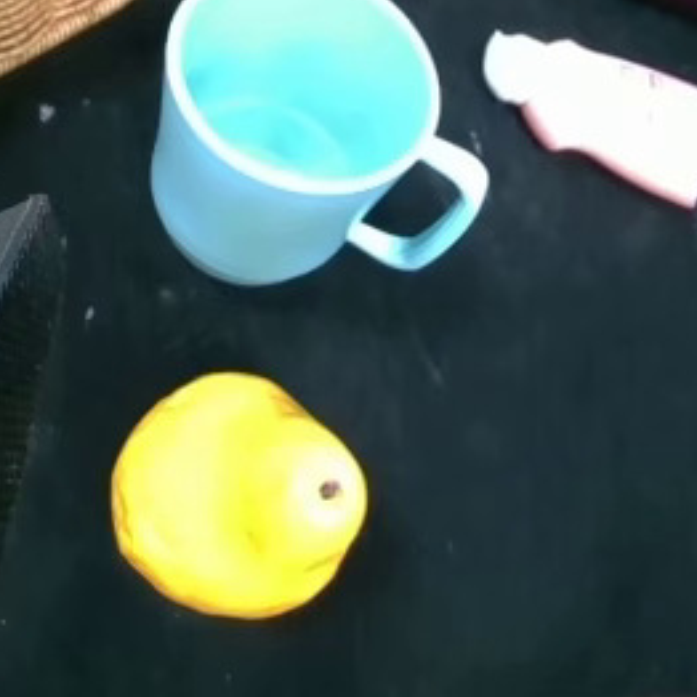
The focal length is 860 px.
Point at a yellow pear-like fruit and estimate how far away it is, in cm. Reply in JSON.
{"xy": [238, 482], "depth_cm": 22.3}
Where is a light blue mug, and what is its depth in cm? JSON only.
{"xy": [304, 99], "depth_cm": 31.1}
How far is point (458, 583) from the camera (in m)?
0.29
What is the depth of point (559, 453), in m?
0.32
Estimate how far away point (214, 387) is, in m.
0.25
